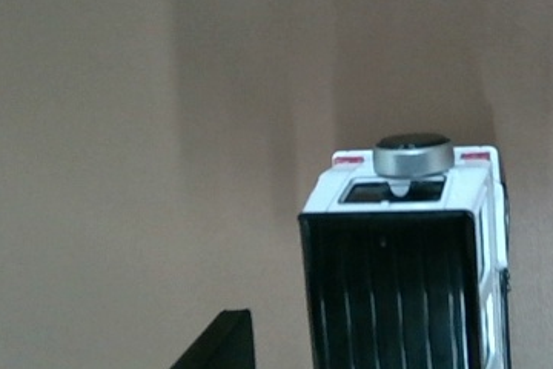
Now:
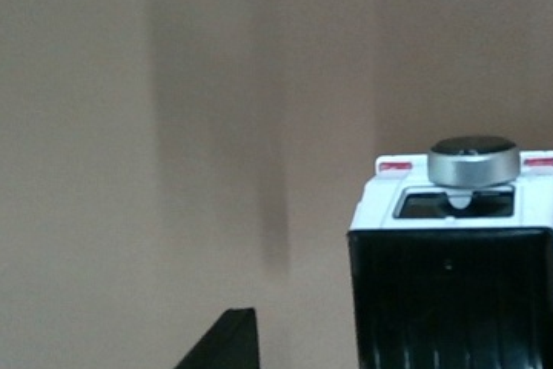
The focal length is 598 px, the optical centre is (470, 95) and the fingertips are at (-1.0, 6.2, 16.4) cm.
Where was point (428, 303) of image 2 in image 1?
[366, 275]
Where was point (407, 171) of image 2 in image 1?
[358, 164]
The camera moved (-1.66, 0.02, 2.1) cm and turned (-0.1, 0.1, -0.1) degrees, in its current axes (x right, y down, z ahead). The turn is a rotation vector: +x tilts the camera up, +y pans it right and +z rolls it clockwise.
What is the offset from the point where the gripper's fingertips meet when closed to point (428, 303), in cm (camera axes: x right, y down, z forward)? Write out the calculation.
Same point in image 1: (366, 275)
Lens distortion: small
Corrected for the turn = (366, 275) rotated by (0.1, -0.1, 0.1) degrees = (365, 274)
Parallax in x = 365 - 428 = -63 px
Pixels from centre = 365 - 470 = -105 px
Depth = (focal length * move right - pixels from centre * move ahead) / parallax = (598 * (-1.66) - (-105) * 2.1) / (-63) = (-992.68 - (-220.5)) / (-63) = -772.18 / (-63) = 12.3 cm
Right of the camera = (x - centre x) * depth / focal length = (428 - 470) * 12.3 / 598 = -0.9 cm
Down from the camera = (y - centre y) * depth / focal length = (303 - 95) * 12.3 / 598 = 4.3 cm
Offset = (right, down, depth) - fingertips = (-0.9, 4.3, 12.3) - (-1.0, 6.2, 16.4) = (0.1, -1.9, -4.1) cm
Would the fingertips close on that exact spot? no
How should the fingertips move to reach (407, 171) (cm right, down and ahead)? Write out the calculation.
Same point in image 1: (358, 164)
Lens distortion: small
Corrected for the turn = (358, 164) rotated by (0.1, -0.1, 0.1) degrees = (357, 163)
Parallax in x = 357 - 407 = -50 px
Pixels from centre = 357 - 470 = -113 px
Depth = (focal length * move right - pixels from centre * move ahead) / parallax = (598 * (-1.66) - (-113) * 2.1) / (-50) = (-992.68 - (-237.3)) / (-50) = -755.38 / (-50) = 15.1 cm
Right of the camera = (x - centre x) * depth / focal length = (407 - 470) * 15.1 / 598 = -1.6 cm
Down from the camera = (y - centre y) * depth / focal length = (171 - 95) * 15.1 / 598 = 1.9 cm
Offset = (right, down, depth) - fingertips = (-1.6, 1.9, 15.1) - (-1.0, 6.2, 16.4) = (-0.6, -4.3, -1.3) cm
Would the fingertips close on that exact spot? no
